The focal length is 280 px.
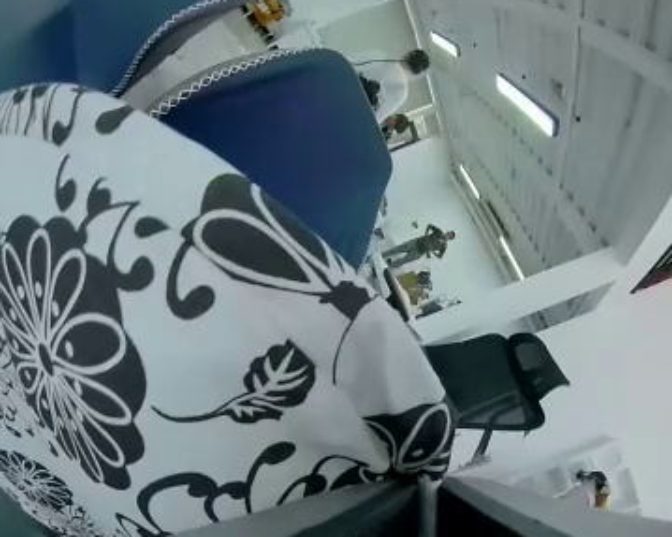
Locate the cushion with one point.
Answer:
(120, 302)

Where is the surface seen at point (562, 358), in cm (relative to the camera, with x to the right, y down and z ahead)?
(219.5, 79.6, 208.2)

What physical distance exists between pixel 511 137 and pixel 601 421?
12.269 ft

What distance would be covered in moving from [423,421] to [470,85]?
517.2 cm

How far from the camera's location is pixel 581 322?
2.164m

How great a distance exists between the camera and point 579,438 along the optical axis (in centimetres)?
160.0

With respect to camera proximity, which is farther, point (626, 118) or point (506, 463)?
point (506, 463)

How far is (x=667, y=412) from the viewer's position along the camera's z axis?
1.232 m

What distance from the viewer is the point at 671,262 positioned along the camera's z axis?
1847mm

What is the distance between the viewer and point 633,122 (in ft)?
4.103

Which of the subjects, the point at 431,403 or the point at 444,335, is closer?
the point at 431,403

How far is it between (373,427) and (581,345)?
3.153 meters

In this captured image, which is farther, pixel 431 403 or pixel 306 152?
pixel 306 152

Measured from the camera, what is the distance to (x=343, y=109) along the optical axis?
385 millimetres

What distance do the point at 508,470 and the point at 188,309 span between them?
288.2cm

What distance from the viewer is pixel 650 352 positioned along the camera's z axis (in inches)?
63.35

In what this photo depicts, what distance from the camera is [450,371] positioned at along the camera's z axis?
36.57 inches

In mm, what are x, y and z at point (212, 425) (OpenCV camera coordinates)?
(-46, 51, 89)
